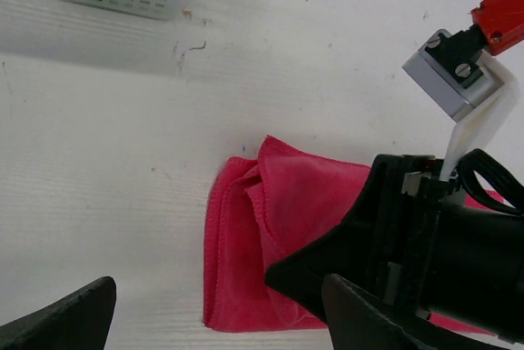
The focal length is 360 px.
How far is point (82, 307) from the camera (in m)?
0.114
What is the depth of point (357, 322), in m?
0.108
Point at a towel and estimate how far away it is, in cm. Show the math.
Pixel: (274, 202)
Edge pixels: (248, 331), (298, 151)
Span in the image = sqrt((298 - 248)^2 + (331 - 151)^2) = 187 px
Actual span ≈ 15.6 cm
Depth = focal length * actual span / span in the image = 360 * 15.6 / 187 = 30.0 cm
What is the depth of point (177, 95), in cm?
28.3
